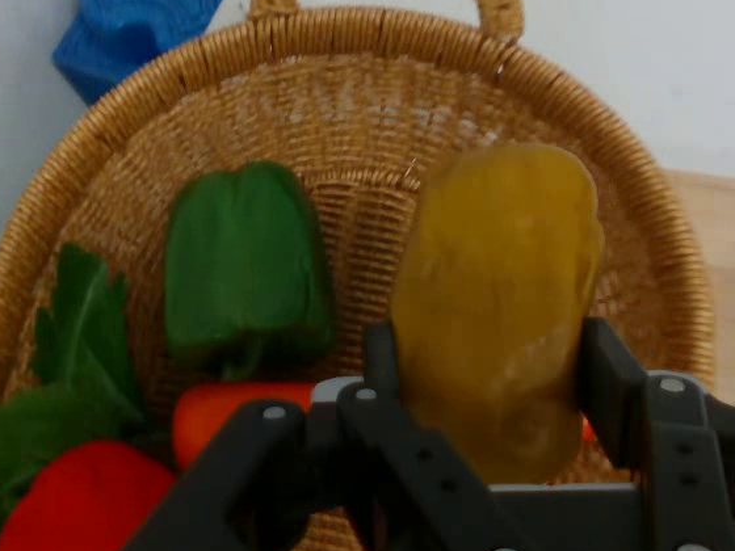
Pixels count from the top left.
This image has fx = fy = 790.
> Give me the depth of the green pepper at (246,273). (in cm) No need to be exact.
31 cm
> How far apart are the green pepper at (246,273) and the mango at (502,286) in real space, point to point (cm)? No need to be exact.
15 cm
> Need depth of the mango at (502,286) from the camera. (in cm) No need to be exact.
18 cm
> Which one is more distant from the lens: the basket at (646,221) or point (609,85)?
point (609,85)
